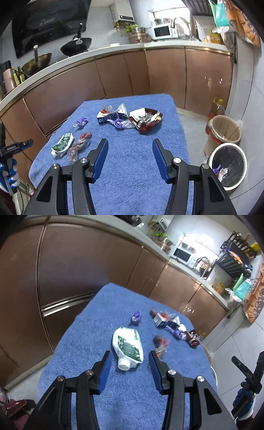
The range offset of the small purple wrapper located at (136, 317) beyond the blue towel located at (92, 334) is 84 mm.
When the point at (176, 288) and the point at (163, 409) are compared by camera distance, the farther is the point at (176, 288).
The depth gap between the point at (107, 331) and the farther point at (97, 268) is 97 mm.
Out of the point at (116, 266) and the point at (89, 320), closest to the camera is the point at (89, 320).
